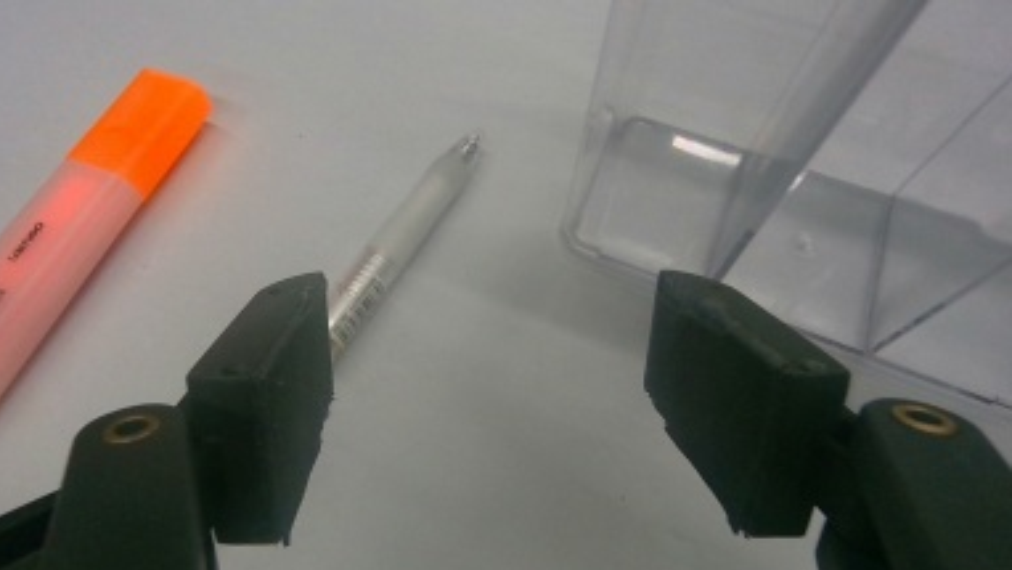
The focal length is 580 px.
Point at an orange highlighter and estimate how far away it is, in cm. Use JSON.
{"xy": [49, 261], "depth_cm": 14.8}
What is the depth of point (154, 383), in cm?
14.6
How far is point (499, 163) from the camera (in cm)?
17.8
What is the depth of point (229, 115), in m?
0.190
